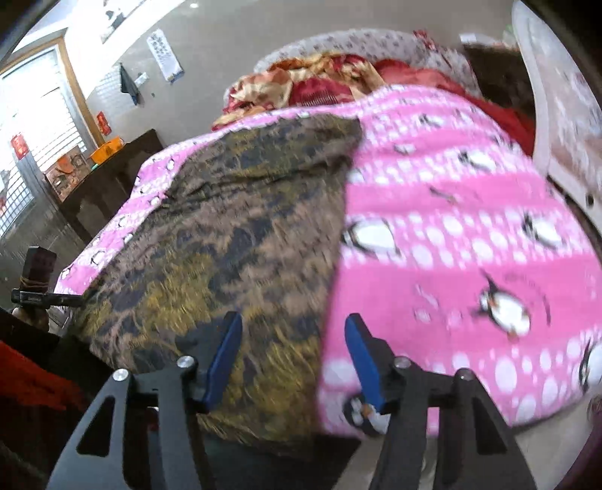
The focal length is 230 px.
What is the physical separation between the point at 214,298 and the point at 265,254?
63 mm

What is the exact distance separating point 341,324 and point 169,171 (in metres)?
0.634

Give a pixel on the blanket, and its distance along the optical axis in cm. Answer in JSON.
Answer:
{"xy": [470, 225], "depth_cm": 16.4}

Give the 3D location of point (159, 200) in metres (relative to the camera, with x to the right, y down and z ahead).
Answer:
(-0.330, -0.142, 0.500)

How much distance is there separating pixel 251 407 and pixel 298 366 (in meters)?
0.043

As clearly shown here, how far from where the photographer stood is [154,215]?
1.382 ft

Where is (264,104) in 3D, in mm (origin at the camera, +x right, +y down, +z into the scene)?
(-106, -611, 772)

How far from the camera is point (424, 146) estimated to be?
0.267m

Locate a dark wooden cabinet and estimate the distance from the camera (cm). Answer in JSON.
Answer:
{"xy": [112, 176], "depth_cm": 127.8}

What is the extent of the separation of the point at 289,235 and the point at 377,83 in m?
0.894

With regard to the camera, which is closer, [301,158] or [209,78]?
[301,158]

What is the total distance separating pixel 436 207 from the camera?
0.643 ft

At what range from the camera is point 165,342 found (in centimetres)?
17.3

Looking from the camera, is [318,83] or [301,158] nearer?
[301,158]

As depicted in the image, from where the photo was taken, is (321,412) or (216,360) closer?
(216,360)

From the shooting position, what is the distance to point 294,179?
1.042 ft

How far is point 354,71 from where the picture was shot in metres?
0.679

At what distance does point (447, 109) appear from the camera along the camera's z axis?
1.020ft

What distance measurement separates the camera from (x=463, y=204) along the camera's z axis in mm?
181
